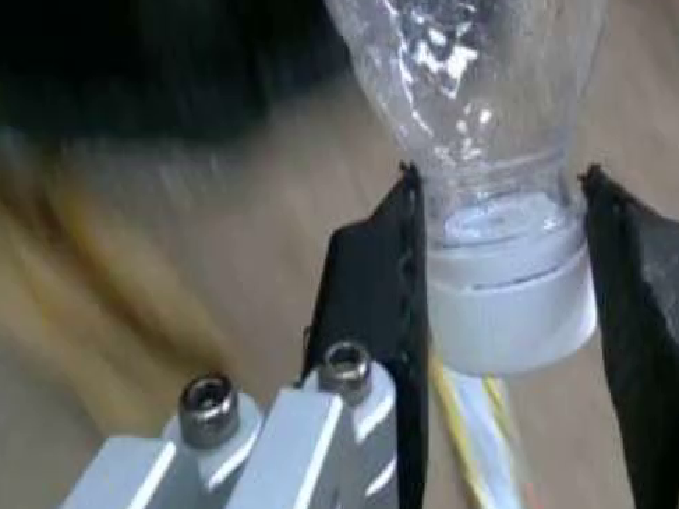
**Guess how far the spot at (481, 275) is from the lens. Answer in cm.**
Maybe 11.9 centimeters.

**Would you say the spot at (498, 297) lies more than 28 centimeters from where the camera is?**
nope

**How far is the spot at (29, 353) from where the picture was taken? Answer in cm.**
Roughly 45.4 centimeters.

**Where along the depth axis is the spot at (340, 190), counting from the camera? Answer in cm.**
About 61.3 centimeters from the camera.

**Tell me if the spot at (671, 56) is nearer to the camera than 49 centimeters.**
nope

